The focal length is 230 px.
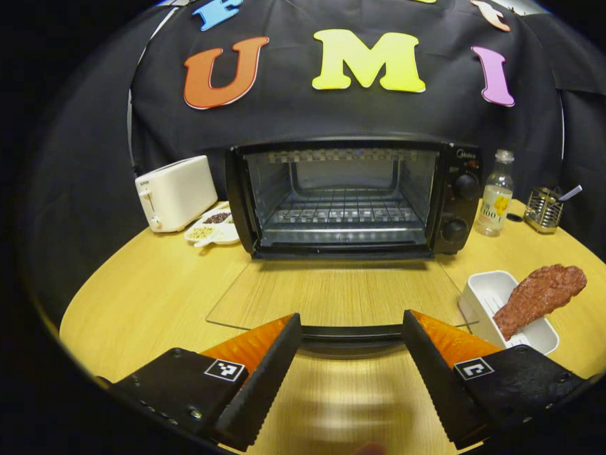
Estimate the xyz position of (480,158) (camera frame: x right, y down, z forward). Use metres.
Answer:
(0.202, -0.095, 0.184)

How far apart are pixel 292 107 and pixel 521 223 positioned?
2.179 ft

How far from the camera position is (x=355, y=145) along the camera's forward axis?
0.22m

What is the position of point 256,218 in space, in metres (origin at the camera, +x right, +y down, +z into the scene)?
(-0.065, -0.014, 0.306)

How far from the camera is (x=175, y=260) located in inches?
14.18

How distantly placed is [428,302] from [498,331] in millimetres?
103

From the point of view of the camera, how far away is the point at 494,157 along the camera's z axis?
1.488 ft

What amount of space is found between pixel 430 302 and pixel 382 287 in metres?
0.07

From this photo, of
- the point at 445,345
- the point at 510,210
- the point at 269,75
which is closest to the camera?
the point at 445,345

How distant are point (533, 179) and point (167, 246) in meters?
1.11

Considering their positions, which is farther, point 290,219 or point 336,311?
point 290,219

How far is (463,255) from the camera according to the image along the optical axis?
0.28m

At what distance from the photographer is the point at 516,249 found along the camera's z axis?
0.822 ft

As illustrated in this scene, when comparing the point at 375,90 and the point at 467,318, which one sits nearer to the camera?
the point at 467,318

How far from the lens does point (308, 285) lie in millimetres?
281

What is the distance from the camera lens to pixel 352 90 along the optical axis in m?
0.47

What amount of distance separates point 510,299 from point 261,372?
0.24m

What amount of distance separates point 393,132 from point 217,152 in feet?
1.63

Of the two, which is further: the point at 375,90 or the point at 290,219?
the point at 375,90

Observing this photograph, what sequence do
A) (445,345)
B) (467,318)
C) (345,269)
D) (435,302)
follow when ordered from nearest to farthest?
(445,345), (467,318), (435,302), (345,269)

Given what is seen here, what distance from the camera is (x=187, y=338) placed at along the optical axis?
0.20 m

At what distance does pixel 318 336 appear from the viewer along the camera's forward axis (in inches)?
6.76

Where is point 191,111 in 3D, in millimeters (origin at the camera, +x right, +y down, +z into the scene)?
(-378, -396, 536)
